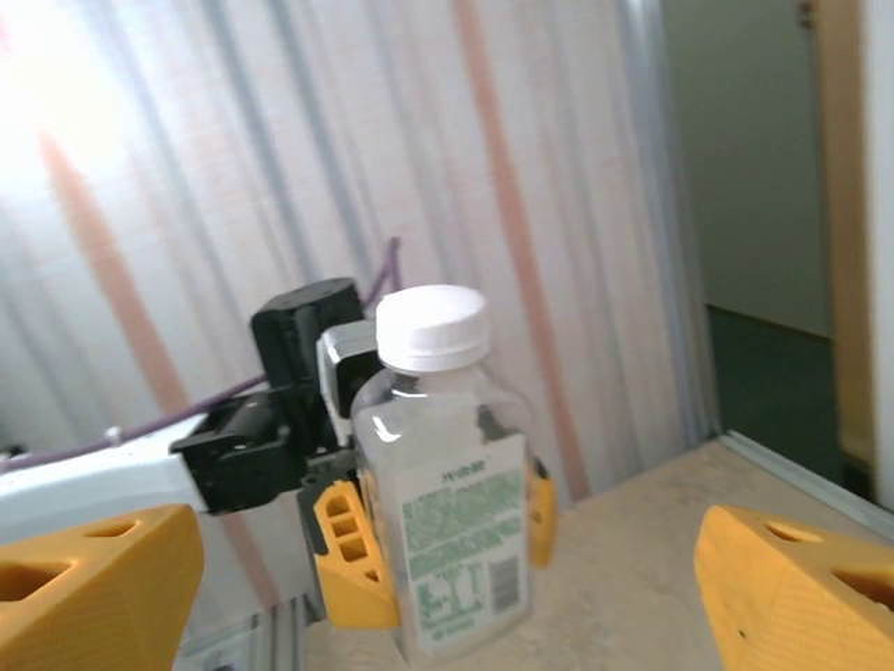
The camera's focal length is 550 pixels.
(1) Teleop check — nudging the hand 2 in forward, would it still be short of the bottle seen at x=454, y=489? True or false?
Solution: true
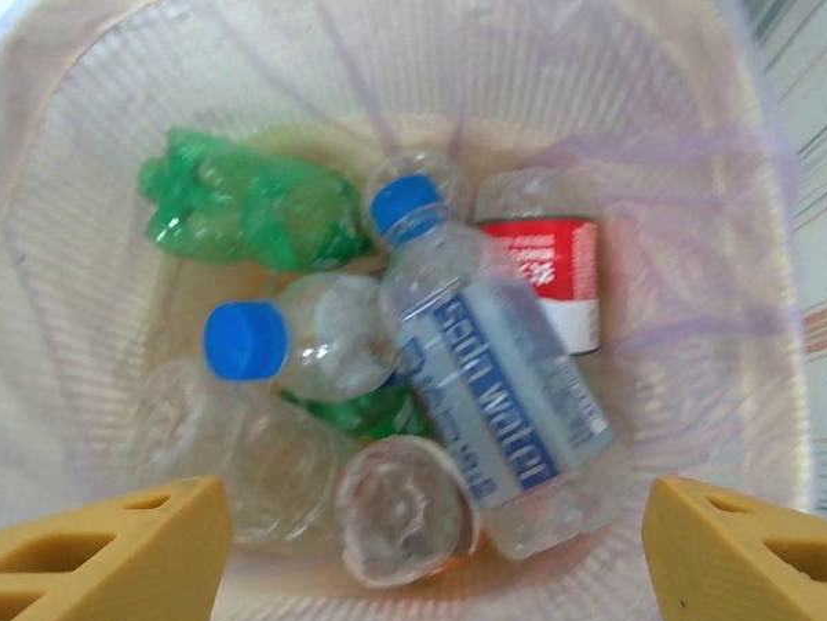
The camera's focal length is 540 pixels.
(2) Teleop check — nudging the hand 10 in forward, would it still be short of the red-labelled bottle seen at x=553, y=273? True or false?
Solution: false
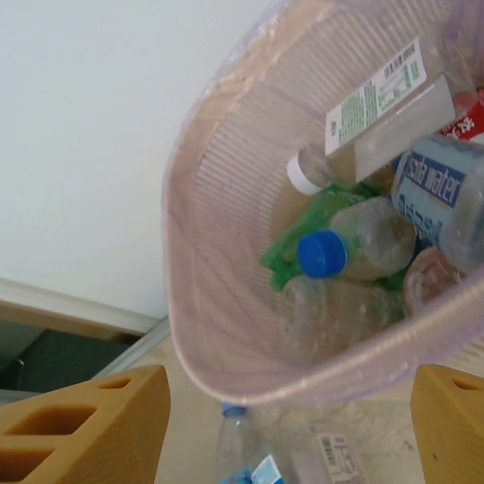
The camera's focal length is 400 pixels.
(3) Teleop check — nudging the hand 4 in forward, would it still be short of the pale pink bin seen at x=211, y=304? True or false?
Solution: true
